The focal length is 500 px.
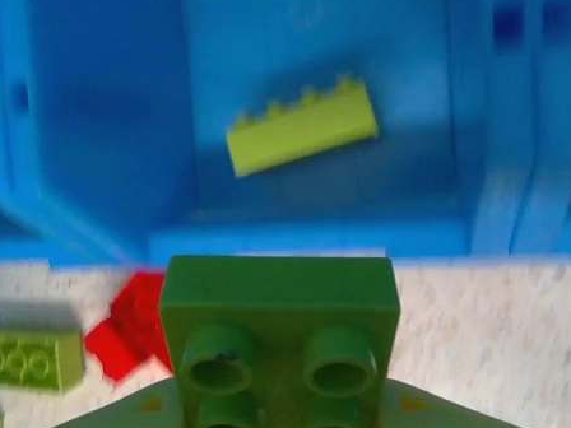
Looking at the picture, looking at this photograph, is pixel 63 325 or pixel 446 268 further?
pixel 63 325

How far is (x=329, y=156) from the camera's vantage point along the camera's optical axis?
0.788 feet

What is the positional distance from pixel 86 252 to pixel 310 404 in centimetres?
15.5

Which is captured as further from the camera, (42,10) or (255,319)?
(42,10)

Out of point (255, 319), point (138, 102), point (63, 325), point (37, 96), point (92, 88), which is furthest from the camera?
point (63, 325)

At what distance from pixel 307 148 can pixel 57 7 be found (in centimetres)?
10.5

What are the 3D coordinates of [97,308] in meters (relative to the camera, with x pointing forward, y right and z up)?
(0.287, -0.110, -0.055)

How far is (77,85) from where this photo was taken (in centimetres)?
17.2

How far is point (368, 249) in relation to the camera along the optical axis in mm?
188

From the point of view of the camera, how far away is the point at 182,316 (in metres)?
0.06

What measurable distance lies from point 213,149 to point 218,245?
0.229 ft

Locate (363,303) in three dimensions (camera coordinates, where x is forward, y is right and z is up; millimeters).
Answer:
(63, 10, -11)

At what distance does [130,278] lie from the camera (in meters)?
0.25

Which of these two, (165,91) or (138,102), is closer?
(138,102)

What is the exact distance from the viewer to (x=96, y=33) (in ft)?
0.60

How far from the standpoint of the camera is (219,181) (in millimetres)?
254

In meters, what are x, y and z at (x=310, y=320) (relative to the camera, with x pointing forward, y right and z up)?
(0.064, 0.003, -0.014)

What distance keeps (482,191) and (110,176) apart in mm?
130

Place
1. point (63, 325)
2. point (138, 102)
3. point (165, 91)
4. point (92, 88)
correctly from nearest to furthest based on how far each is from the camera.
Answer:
point (92, 88) < point (138, 102) < point (165, 91) < point (63, 325)

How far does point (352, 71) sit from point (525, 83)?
0.412 feet

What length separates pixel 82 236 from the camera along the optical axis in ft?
0.60

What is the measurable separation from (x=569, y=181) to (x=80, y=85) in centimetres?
15.5

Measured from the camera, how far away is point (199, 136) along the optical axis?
25.5cm
